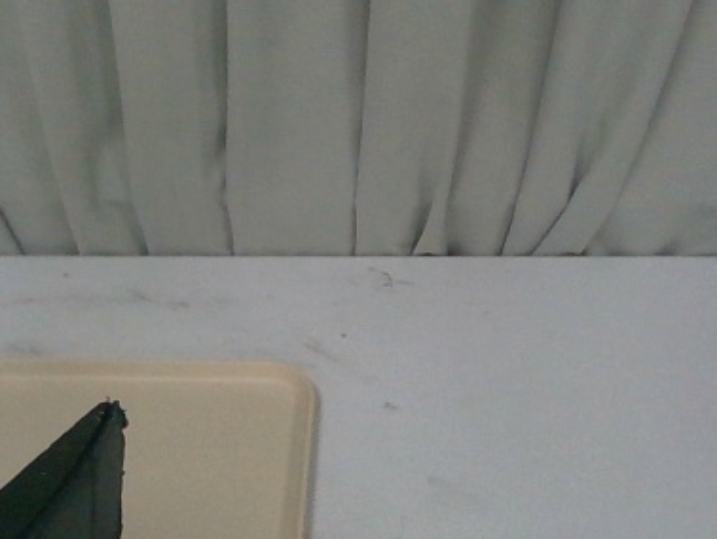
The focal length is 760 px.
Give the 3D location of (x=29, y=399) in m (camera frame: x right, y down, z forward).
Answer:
(-0.214, 0.084, 0.487)

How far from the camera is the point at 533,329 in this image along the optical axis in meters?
0.553

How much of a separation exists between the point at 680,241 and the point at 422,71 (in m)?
0.273

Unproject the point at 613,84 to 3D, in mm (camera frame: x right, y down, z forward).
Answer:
(178, -130, 526)

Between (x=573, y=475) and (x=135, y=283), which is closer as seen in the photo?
(x=573, y=475)

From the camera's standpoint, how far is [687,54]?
0.517 meters

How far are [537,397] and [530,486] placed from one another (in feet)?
0.249

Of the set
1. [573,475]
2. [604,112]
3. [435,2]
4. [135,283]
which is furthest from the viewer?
[135,283]

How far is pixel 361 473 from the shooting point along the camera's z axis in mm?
438

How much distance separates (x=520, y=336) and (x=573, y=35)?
21.1cm

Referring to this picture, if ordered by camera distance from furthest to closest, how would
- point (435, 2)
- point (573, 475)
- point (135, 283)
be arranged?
point (135, 283)
point (435, 2)
point (573, 475)

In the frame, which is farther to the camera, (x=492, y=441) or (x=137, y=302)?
(x=137, y=302)

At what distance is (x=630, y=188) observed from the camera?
585mm

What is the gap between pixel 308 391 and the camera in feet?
1.601

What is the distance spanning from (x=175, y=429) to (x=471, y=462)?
179 millimetres

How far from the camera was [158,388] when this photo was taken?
1.623 feet

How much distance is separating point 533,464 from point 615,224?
24.6 cm

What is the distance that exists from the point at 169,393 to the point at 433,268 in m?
0.239

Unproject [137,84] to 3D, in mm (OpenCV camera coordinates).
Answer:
(-155, -130, 520)

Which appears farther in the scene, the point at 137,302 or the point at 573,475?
the point at 137,302

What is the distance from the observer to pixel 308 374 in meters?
0.513

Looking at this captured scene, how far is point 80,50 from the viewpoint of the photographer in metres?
0.509

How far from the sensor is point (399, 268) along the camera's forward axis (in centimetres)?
62.0
